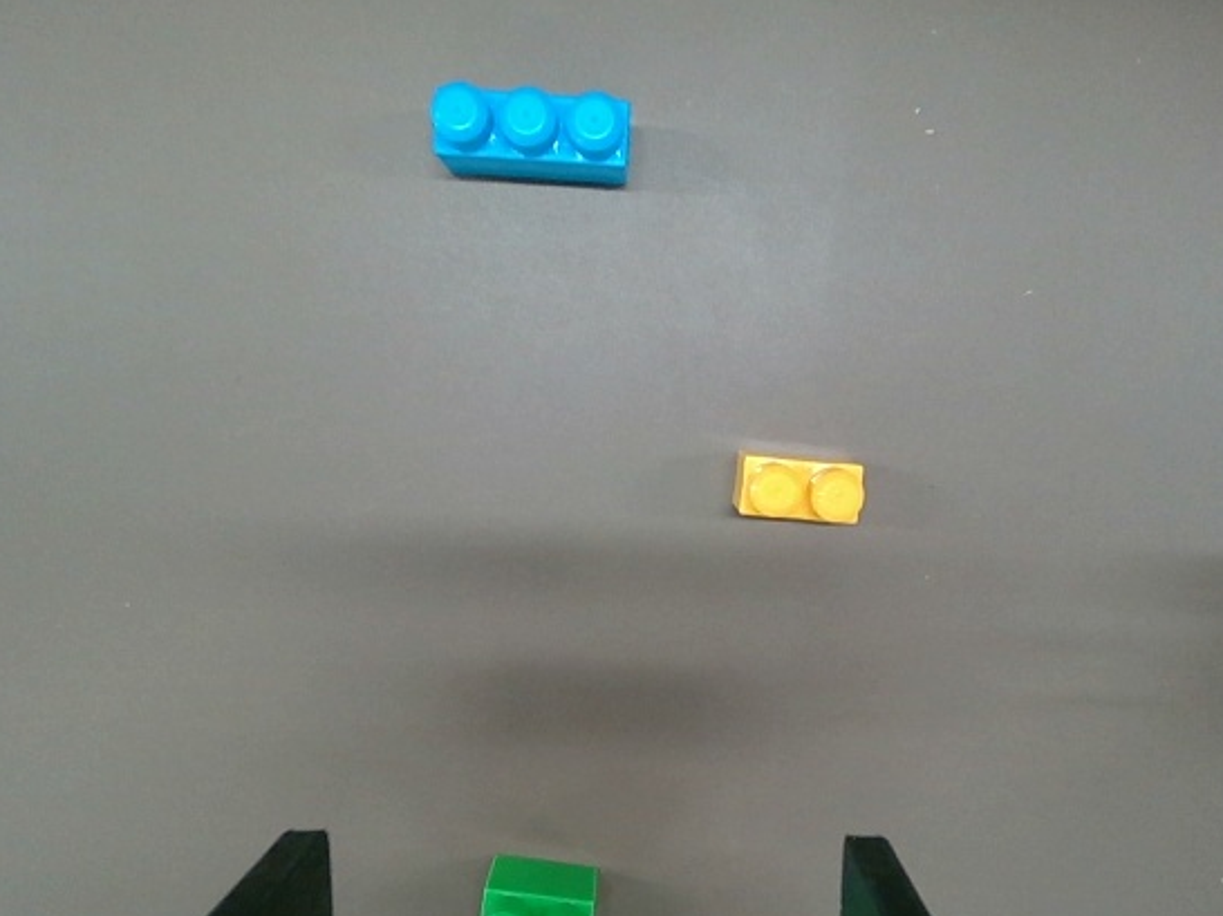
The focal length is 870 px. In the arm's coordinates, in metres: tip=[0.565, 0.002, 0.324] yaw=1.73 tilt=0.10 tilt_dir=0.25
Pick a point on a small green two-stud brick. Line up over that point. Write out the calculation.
Small green two-stud brick: at (540, 903)
Where the gripper would land: (621, 529)
Offset right in the image ≈ -0.050 m
Offset up in the image ≈ -0.203 m
Image right, in the arm's axes = (cos(yaw), sin(yaw)) = (cos(1.73), sin(1.73)) = (-0.159, 0.987)
Image up, in the arm's axes = (-sin(yaw), cos(yaw)) = (-0.987, -0.159)
Move = offset right × image right + offset up × image up = -0.050 × (-0.159, 0.987) + (-0.203) × (-0.987, -0.159) = (0.208, -0.017) m
New position = tip + move = (0.565, 0.002) + (0.208, -0.017) = (0.773, -0.015) m
Distance to move = √(0.208² + (-0.017)²) = 0.209 m
Lined up already (within 0.02 m)? 0.209 ≥ 0.02, so no
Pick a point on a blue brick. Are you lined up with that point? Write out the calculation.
Blue brick: at (527, 135)
Where the gripper would land: (621, 529)
Offset right in the image ≈ -0.038 m
Offset up in the image ≈ 0.200 m
Image right, in the arm's axes = (cos(yaw), sin(yaw)) = (cos(1.73), sin(1.73)) = (-0.159, 0.987)
Image up, in the arm's axes = (-sin(yaw), cos(yaw)) = (-0.987, -0.159)
Move = offset right × image right + offset up × image up = -0.038 × (-0.159, 0.987) + 0.200 × (-0.987, -0.159) = (-0.191, -0.069) m
New position = tip + move = (0.565, 0.002) + (-0.191, -0.069) = (0.374, -0.067) m
Distance to move = √((-0.191)² + (-0.069)²) = 0.203 m
Lined up (within 0.02 m)? 0.203 ≥ 0.02, so no
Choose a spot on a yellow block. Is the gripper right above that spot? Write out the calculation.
Yellow block: at (789, 489)
Where the gripper would land: (621, 529)
Offset right in the image ≈ 0.087 m
Offset up in the image ≈ 0.026 m
Image right, in the arm's axes = (cos(yaw), sin(yaw)) = (cos(1.73), sin(1.73)) = (-0.159, 0.987)
Image up, in the arm's axes = (-sin(yaw), cos(yaw)) = (-0.987, -0.159)
Move = offset right × image right + offset up × image up = 0.087 × (-0.159, 0.987) + 0.026 × (-0.987, -0.159) = (-0.039, 0.082) m
New position = tip + move = (0.565, 0.002) + (-0.039, 0.082) = (0.526, 0.084) m
Distance to move = √((-0.039)² + 0.082²) = 0.091 m
Lined up (within 0.02 m)? 0.091 ≥ 0.02, so no
